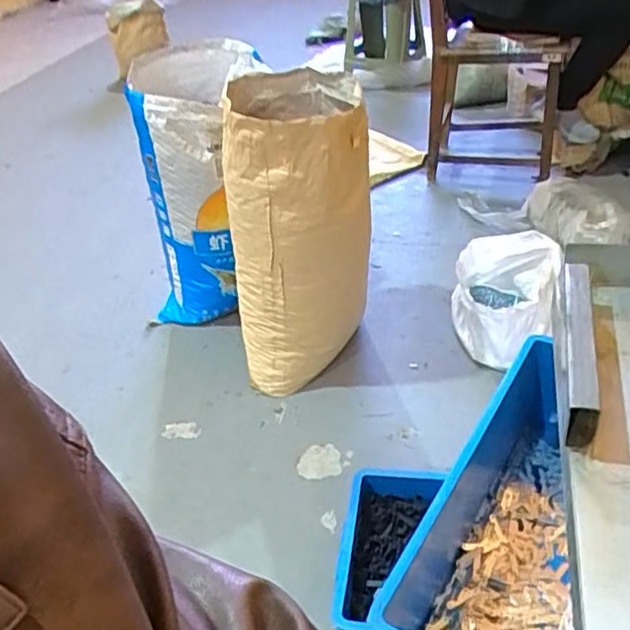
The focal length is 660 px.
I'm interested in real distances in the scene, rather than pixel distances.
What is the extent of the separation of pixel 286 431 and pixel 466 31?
1738 mm

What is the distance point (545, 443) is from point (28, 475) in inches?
45.17

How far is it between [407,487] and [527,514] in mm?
213

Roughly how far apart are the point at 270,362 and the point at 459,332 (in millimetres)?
545

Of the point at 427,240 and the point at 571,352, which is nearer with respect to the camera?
the point at 571,352

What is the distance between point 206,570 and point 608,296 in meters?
0.433

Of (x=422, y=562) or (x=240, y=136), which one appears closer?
(x=422, y=562)

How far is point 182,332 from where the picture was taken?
201.6 cm

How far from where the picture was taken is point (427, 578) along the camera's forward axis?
3.319ft

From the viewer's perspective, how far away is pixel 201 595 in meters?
0.290

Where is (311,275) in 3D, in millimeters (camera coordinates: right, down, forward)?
(-9, -91, 1533)

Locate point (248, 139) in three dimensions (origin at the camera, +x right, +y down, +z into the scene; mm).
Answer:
(-137, -360, 1357)

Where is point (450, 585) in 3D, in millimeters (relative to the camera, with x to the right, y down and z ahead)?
(206, 411, 1002)

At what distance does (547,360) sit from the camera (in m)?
1.153

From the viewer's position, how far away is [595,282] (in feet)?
1.918

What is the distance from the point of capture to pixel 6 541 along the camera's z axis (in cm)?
19.3

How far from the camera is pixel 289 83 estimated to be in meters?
1.627

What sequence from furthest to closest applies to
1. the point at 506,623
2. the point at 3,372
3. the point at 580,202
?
the point at 580,202
the point at 506,623
the point at 3,372

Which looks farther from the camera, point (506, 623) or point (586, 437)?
point (506, 623)

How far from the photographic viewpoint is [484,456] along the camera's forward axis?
1.168 metres

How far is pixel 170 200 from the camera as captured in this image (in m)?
1.731

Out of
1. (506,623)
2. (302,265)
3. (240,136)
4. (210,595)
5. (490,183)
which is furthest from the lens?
(490,183)

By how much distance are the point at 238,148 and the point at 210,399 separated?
0.715m
